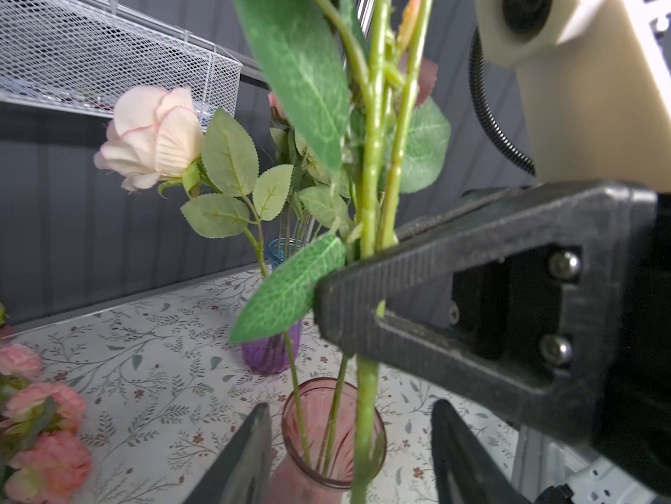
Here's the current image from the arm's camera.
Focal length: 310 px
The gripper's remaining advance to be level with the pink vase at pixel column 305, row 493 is 0.086 meters.
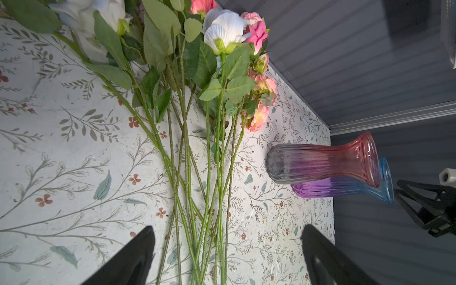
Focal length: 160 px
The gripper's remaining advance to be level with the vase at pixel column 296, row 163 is 0.249 meters.
